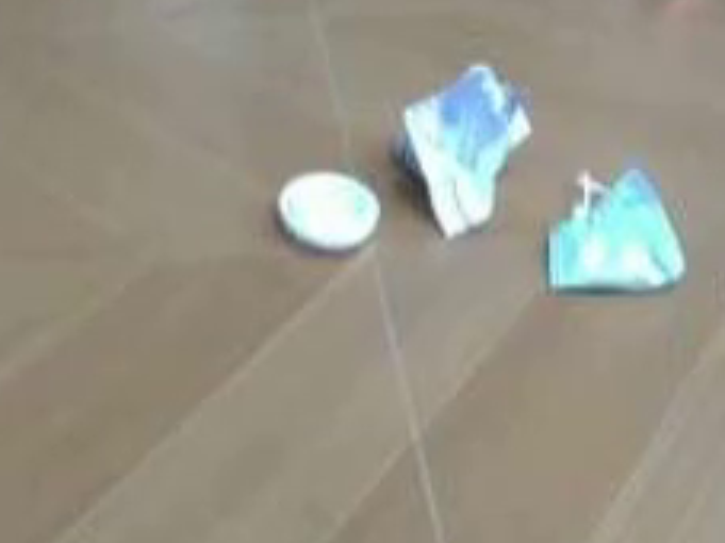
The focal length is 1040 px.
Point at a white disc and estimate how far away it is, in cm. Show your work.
Position in the image: (327, 206)
Edge pixels: (279, 212), (378, 212)
Size in the image = 378 - 279 = 99 px
Physical size ~ 9.3 cm
Depth = focal length * physical size / size in the image = 1040 * 9.3 / 99 = 97.7 cm
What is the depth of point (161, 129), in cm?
109.5
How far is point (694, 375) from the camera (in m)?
0.832
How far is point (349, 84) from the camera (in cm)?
115.9
